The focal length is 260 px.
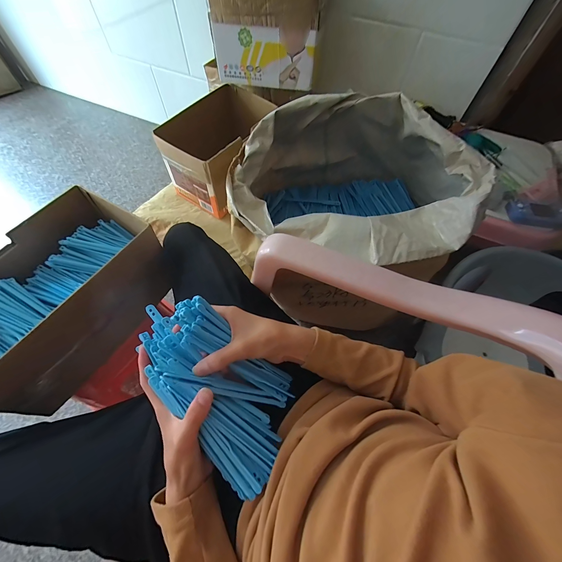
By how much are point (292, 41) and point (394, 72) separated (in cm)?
38.1

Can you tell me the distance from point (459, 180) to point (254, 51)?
0.699 m

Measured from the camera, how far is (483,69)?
0.774m

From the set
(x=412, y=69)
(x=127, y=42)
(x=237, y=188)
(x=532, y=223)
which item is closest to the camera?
(x=237, y=188)

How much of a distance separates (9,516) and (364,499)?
1.369 ft

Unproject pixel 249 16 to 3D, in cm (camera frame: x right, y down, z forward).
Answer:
(-8.3, -70.1, 69.5)

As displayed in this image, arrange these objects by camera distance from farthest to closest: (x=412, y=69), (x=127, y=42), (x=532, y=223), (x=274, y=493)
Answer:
(x=127, y=42), (x=412, y=69), (x=532, y=223), (x=274, y=493)

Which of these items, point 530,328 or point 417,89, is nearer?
point 530,328

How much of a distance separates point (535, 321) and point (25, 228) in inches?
29.79

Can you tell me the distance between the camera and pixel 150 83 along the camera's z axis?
1.285 m

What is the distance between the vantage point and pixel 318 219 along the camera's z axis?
426 millimetres

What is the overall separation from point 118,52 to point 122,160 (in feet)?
1.544

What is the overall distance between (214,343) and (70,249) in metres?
0.412

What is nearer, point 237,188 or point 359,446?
point 359,446

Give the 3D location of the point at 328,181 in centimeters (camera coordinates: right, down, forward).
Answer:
(12.2, -25.4, 67.0)

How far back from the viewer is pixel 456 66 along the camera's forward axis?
2.736 ft

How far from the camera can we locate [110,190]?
1224 millimetres

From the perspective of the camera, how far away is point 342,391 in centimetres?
32.0

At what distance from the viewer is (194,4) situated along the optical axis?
95.5 centimetres

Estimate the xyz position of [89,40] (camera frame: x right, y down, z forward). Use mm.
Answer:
(-915, -1153, 1254)

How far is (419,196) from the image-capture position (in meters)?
0.618

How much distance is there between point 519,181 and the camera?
69.9cm

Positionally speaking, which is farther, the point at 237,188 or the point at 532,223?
the point at 532,223
